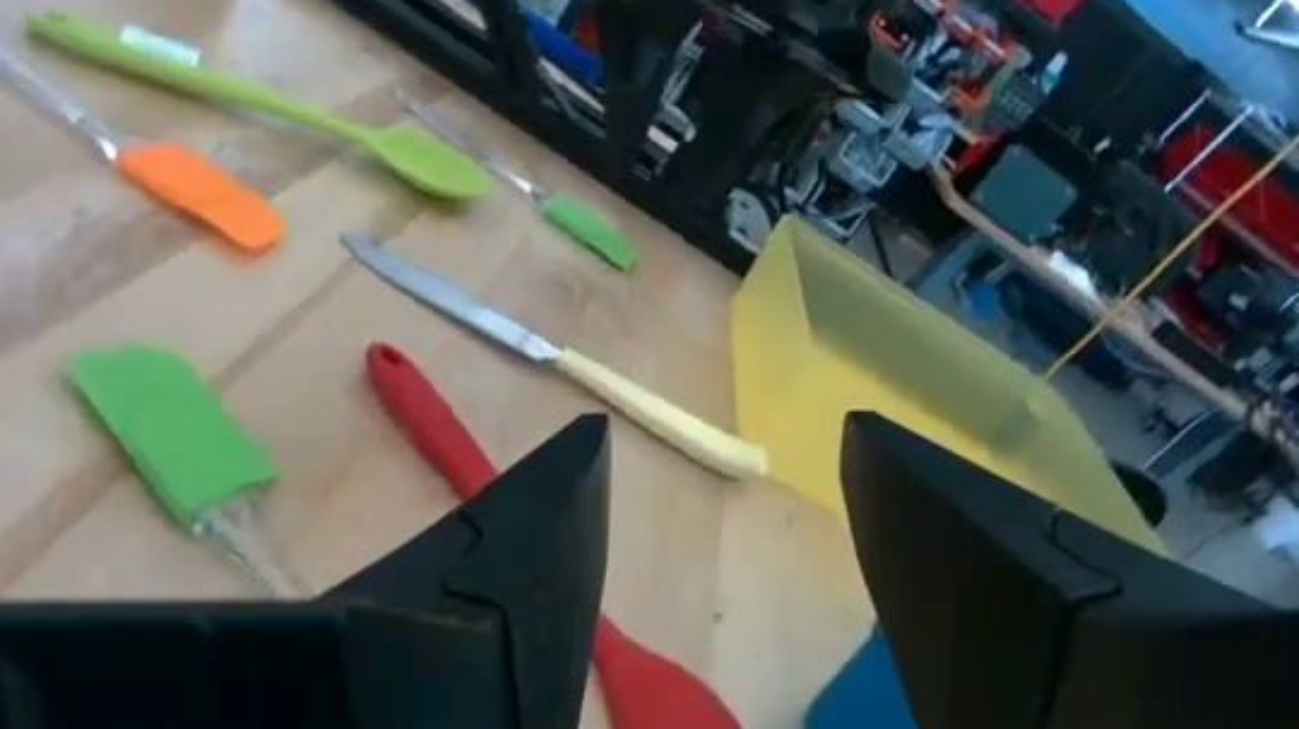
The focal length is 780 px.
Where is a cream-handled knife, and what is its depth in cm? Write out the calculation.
Location: (727, 453)
Edge pixels: (343, 244), (763, 473)
Apparent size = √((763 − 343)² + (473 − 244)²) = 478 px
Physical size ≈ 21.4 cm
Depth = focal length × physical size / apparent size = 780 × 21.4 / 478 = 34.9 cm
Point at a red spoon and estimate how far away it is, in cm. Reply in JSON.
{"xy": [662, 703], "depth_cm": 24.5}
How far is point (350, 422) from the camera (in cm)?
26.4
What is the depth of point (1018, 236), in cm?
204.3
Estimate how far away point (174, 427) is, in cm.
22.0
